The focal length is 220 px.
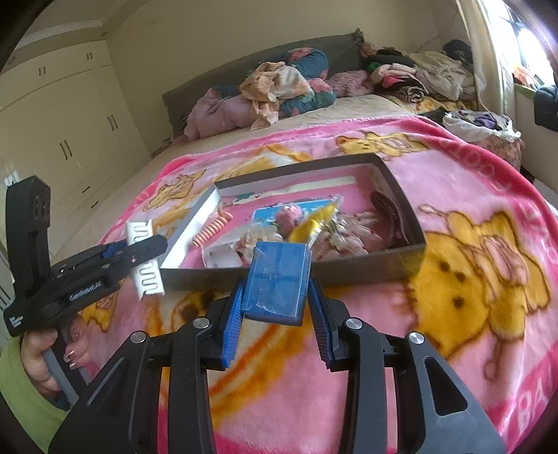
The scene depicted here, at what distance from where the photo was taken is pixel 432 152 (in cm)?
33.3

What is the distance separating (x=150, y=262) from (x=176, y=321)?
0.08 m

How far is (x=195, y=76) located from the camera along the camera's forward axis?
1802 millimetres

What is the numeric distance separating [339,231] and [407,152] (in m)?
0.32

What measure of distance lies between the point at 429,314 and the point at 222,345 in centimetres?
16.6

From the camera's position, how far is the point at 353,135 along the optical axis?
1.647 ft

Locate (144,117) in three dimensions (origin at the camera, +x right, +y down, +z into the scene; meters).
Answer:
(-1.758, -1.486, 2.152)

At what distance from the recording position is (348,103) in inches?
41.38

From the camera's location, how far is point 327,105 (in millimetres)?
1063

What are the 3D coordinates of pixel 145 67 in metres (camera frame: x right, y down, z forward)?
(-1.633, -2.000, 1.687)

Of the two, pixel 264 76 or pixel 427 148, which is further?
pixel 264 76

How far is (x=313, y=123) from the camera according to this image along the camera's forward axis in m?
0.81

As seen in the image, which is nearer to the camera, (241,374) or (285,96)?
(241,374)

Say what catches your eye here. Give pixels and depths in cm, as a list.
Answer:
- box (348, 270): 17.1 cm

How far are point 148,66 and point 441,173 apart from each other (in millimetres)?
3004

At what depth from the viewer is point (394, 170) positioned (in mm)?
321

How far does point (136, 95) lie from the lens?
1946mm

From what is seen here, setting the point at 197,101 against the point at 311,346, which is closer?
the point at 311,346
